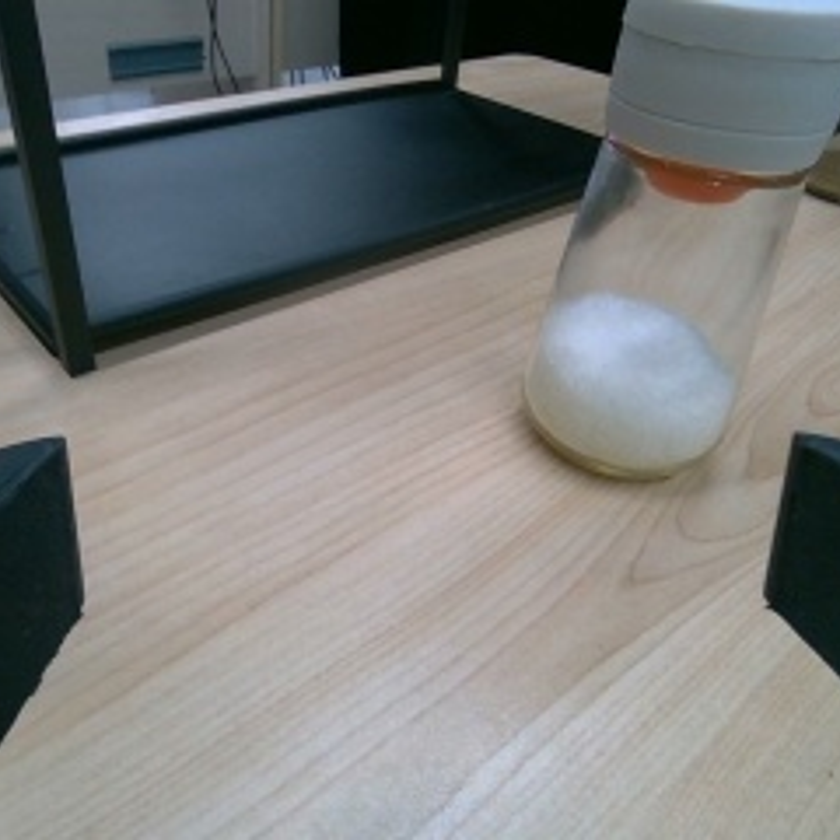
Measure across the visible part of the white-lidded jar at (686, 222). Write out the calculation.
Physical span ≈ 5.2 cm
Opposite edges: (586, 195), (779, 247)
Apparent span = √((779 - 586)² + (247 - 195)²) = 200 px
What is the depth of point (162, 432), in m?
0.247
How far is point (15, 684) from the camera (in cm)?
7.9
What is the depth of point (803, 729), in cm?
17.4
